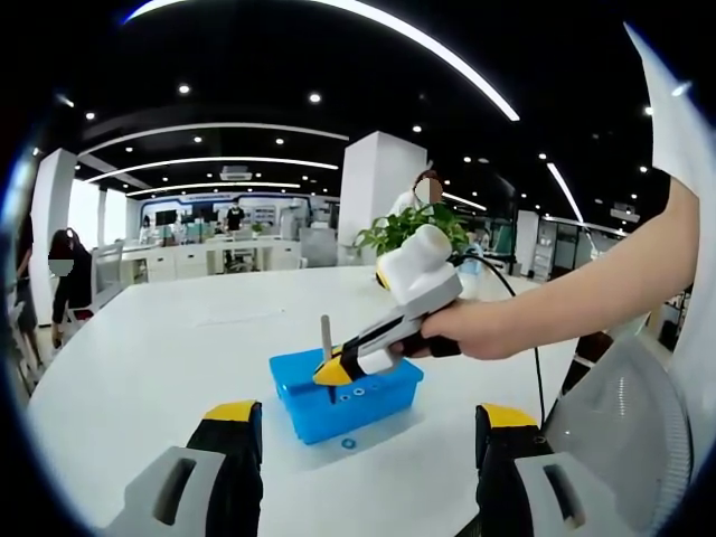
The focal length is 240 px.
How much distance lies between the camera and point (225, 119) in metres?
2.17

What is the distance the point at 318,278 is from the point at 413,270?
0.84 meters

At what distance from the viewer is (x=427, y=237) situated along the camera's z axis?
0.20 meters

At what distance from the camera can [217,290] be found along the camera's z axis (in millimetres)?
720

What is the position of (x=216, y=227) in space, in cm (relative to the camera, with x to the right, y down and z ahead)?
(-326.1, -136.2, 404.1)

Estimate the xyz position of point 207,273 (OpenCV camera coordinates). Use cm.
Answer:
(-177.1, -20.4, 209.3)

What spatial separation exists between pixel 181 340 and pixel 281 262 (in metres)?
2.33

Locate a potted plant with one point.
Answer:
[407,231]

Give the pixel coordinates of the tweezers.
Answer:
(327, 335)

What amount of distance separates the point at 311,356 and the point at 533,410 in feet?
1.13

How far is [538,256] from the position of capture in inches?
180.74

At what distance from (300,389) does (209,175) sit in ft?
18.48

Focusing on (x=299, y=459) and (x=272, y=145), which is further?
(x=272, y=145)

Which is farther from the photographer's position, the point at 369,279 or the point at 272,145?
the point at 272,145

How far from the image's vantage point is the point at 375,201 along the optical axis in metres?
2.88

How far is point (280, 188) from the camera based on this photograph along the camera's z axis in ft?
14.41

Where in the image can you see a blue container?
[350, 399]

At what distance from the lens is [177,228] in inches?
138.89

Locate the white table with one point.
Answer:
(169, 348)

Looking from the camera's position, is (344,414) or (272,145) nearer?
(344,414)

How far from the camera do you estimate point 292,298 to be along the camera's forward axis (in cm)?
71.7
